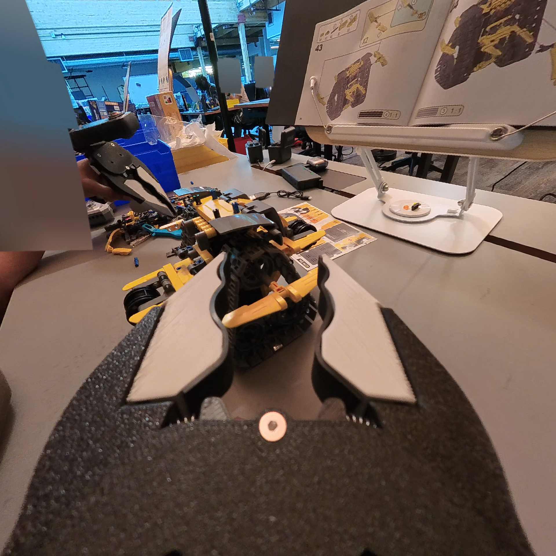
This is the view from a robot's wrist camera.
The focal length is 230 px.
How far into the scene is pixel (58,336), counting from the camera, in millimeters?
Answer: 275 millimeters.
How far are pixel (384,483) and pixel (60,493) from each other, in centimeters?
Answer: 6.2 centimeters.
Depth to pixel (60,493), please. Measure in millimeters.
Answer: 45 millimeters.
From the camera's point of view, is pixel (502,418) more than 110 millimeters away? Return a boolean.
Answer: True
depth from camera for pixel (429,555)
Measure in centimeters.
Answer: 3.7 centimeters.
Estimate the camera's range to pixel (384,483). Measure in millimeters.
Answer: 44 millimeters.
